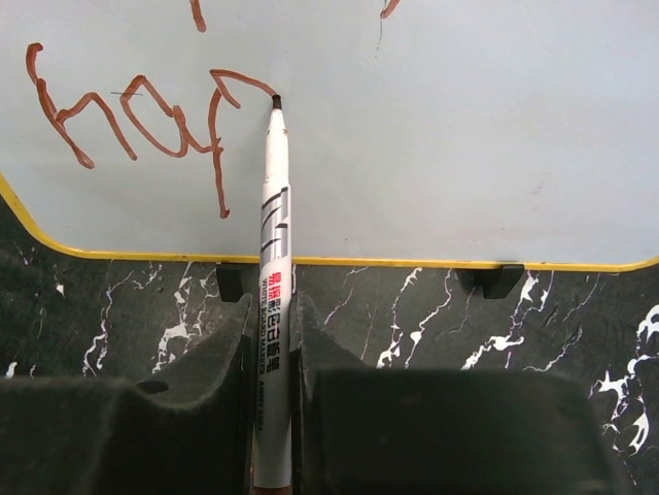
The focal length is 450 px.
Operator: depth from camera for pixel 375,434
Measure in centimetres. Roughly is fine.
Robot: Around 3 cm.
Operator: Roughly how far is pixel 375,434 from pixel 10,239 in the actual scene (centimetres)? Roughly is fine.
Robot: Around 29 cm.
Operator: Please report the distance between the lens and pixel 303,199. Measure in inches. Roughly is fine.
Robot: Around 8 in.
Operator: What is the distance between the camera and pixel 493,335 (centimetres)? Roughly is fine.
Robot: Around 29 cm.
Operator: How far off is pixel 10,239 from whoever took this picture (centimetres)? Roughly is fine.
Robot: Around 25 cm.
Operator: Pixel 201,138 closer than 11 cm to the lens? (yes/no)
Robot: No.
